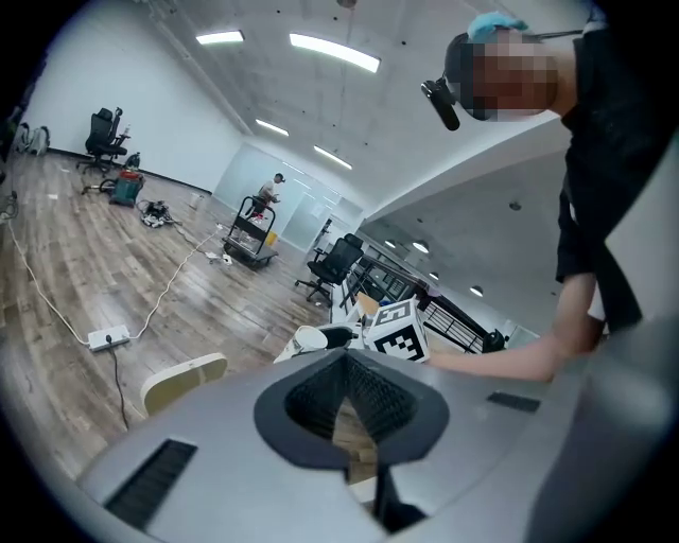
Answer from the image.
What's the as-the-crow-flies distance from the spot at (337,264) to the spot at (389,170)? Use feet.
11.2
What is the true 3D distance from the spot at (301,277) to the spot at (440,146)? Use feet.
11.8
The spot at (389,170) closer than the spot at (301,277)?
No.
Tell me how far into the scene the spot at (248,171) sits, measured from the camera. Use feet.
14.9
checking depth order, the spot at (340,232) or the spot at (337,264) nearer the camera?
spot at (337,264)
Give the depth of the spot at (440,146) relative to the camera. Use feet.
7.5
Need depth of the spot at (250,175) from the camera. Use feet.
15.0
